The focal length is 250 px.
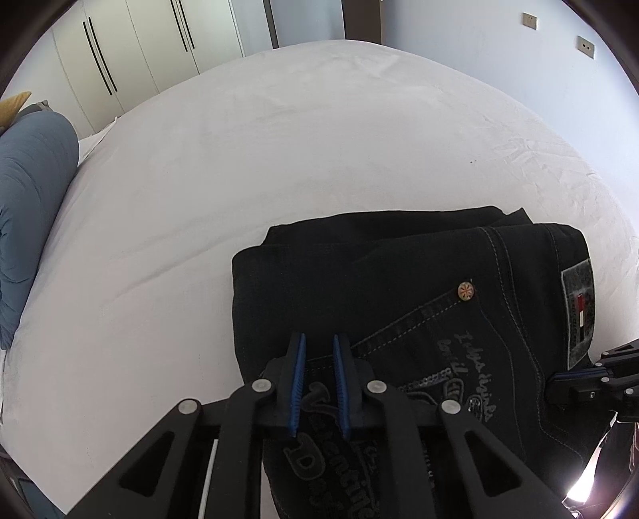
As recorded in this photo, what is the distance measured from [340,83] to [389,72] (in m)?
0.158

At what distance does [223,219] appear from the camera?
0.748 feet

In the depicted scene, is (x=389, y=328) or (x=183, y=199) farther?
(x=183, y=199)

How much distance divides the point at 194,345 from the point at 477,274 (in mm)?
213

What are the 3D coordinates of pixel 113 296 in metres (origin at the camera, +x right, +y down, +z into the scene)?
(-0.229, 0.025, 0.200)

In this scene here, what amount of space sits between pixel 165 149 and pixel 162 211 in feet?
0.673

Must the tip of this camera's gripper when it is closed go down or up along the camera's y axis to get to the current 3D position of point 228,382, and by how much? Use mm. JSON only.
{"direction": "down", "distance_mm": 42}

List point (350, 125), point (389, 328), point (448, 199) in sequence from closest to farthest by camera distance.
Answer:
point (389, 328) → point (448, 199) → point (350, 125)

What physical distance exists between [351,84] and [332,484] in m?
0.580

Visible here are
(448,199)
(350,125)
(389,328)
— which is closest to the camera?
(389,328)

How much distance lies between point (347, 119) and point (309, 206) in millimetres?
185

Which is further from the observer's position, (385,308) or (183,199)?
(183,199)

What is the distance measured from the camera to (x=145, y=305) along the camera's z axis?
0.191 m

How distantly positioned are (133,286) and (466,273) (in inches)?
11.78

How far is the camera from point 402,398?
0.072 meters

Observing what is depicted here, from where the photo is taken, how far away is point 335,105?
13.14 inches

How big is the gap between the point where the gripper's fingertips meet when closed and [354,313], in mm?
24

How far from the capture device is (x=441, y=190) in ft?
0.708

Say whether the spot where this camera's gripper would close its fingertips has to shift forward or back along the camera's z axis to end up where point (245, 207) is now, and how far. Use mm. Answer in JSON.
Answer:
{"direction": "forward", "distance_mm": 102}

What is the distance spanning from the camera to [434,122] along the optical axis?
28.6 cm

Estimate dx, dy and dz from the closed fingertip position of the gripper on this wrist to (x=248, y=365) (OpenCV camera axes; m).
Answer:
(-0.041, 0.018, 0.001)

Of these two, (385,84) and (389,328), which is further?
(385,84)

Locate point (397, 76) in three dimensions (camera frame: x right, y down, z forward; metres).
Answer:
(0.181, -0.453, 0.403)

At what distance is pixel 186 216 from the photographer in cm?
23.9

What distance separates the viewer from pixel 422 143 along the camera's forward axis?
0.258 meters

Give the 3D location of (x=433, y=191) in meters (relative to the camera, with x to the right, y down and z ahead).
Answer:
(0.114, -0.082, 0.216)

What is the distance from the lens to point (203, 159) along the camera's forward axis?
0.297 metres
